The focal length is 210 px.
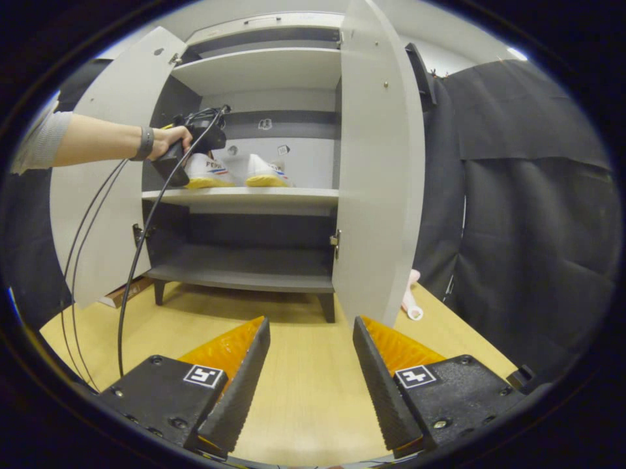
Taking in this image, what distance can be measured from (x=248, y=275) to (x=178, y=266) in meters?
0.200

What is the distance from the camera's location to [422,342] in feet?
1.256

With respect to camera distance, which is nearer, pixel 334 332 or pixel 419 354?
pixel 419 354

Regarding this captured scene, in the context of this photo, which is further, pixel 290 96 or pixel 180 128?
pixel 290 96

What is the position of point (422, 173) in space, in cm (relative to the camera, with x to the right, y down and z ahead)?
(8.5, -5.4, 14.0)

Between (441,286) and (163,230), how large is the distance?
4.403 feet

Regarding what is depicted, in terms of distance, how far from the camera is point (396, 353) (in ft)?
0.290

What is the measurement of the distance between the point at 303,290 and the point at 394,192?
0.302 metres

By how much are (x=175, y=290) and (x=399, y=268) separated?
63.1 centimetres

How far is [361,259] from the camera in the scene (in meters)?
0.258

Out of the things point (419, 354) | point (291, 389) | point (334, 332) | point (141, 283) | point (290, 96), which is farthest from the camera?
point (290, 96)

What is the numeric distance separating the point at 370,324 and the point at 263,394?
0.891 feet

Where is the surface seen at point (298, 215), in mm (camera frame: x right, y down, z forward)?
(-46, -68, 650)

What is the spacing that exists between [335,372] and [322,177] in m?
0.605

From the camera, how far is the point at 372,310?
20.7 cm

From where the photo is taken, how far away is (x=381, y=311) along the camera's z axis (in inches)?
7.35

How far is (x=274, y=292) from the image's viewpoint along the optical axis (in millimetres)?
588

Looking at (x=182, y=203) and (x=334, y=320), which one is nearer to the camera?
(x=334, y=320)

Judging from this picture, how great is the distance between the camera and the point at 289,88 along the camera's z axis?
0.563 m

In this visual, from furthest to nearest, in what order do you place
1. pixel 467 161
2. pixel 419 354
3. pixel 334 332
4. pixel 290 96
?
pixel 467 161
pixel 290 96
pixel 334 332
pixel 419 354

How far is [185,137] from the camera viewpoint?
284 mm

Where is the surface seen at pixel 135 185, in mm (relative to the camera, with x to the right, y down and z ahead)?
(-409, -134, 338)

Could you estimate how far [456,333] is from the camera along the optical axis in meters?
0.391
